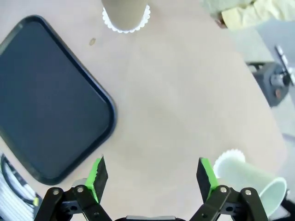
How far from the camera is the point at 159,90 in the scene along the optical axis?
321 millimetres

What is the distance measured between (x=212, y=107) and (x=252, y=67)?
112.0cm

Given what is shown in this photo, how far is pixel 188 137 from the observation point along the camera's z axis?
1.115 feet

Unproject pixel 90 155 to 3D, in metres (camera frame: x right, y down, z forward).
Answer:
(-0.118, 0.082, 0.324)

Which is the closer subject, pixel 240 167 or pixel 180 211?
pixel 240 167

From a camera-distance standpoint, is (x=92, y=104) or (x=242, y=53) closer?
(x=92, y=104)

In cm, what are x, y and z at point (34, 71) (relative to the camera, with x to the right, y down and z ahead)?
(-24.1, -9.4, 28.7)

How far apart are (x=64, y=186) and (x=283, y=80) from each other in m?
1.16

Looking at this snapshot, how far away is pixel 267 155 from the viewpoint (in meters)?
0.38

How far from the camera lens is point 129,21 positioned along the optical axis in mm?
248

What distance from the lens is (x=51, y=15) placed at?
0.27m

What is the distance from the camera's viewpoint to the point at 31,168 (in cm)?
30.7

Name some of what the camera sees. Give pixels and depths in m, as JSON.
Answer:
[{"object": "mint cup", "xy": [251, 177], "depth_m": 0.245}]

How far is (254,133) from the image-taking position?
35.9cm

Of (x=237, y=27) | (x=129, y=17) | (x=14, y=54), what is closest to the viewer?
(x=129, y=17)

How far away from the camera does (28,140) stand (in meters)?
0.30

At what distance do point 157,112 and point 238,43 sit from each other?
4.370ft
